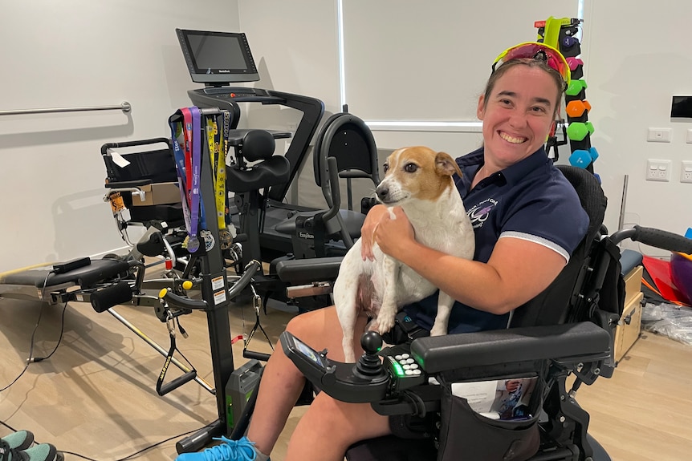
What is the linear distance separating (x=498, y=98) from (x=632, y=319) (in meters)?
1.72

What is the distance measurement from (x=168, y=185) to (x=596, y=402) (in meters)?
2.33

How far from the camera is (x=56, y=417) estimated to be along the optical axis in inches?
81.0

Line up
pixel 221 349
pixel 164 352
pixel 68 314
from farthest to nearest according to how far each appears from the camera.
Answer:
pixel 68 314
pixel 164 352
pixel 221 349

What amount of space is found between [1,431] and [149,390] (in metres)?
0.55

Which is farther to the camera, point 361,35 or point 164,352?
point 361,35

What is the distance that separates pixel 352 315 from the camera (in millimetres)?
1332

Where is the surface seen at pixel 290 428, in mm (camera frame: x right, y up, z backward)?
(-210, -747, -1919)

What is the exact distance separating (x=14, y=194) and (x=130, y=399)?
85.4 inches

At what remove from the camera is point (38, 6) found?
3.50 m

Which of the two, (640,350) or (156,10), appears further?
(156,10)

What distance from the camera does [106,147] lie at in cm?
297

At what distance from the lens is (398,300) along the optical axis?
130 centimetres

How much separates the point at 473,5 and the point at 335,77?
1.27m

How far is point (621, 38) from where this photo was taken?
9.31ft

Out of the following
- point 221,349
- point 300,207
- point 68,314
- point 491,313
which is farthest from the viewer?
point 300,207

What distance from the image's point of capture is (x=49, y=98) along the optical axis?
362cm

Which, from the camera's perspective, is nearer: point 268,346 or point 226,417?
point 226,417

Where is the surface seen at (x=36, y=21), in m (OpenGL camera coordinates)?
(-2.12, 1.44, -3.50)

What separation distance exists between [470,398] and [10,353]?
2.55 meters

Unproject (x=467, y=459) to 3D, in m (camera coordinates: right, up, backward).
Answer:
(0.24, -0.45, -0.99)

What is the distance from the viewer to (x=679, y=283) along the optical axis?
2.61 metres

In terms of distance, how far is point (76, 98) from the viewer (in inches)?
148
